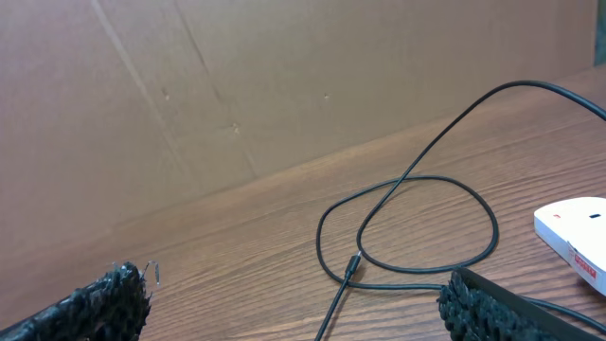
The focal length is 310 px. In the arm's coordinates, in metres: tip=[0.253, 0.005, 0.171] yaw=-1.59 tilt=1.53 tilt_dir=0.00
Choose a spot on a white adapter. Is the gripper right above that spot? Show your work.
White adapter: at (571, 219)
Where the gripper would land: below the picture
Error right in the picture: about 0.192 m
Error up in the picture: about 0.153 m
Picture right, in the arm's axes = (cos(yaw), sin(yaw)) = (cos(-1.59), sin(-1.59)) = (-0.019, -1.000)
Picture up, in the arm's axes = (-sin(yaw), cos(yaw)) = (1.000, -0.019)
Move = error right * picture right + error up * picture up = 0.192 * (-0.019, -1.000) + 0.153 * (1.000, -0.019) = (0.149, -0.195) m
Goal = tip + move = (0.253, 0.005) + (0.149, -0.195) = (0.402, -0.190) m
Distance to move = sqrt(0.149^2 + (-0.195)^2) = 0.245 m
Lined up (within 0.02 m)? 0.245 >= 0.02, so no
